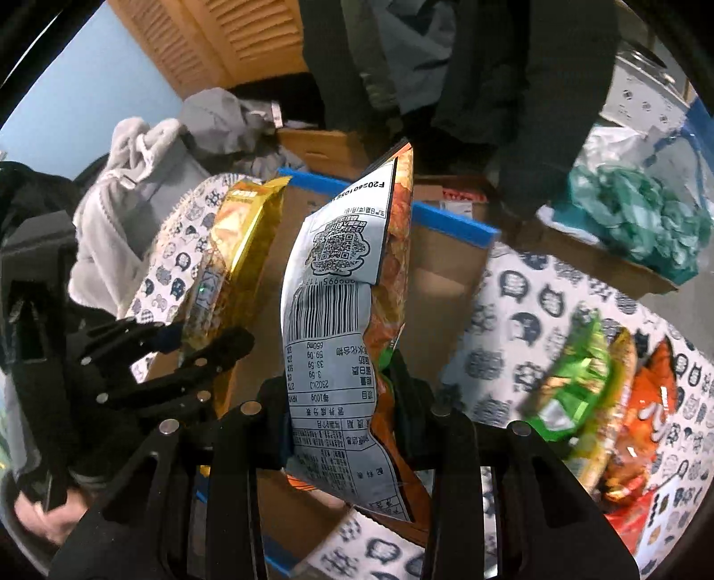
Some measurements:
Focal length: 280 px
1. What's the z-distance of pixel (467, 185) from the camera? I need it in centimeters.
62.4 cm.
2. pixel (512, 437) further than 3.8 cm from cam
Yes.
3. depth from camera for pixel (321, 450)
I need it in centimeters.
7.5 cm.
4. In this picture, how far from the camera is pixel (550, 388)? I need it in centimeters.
18.1 cm.
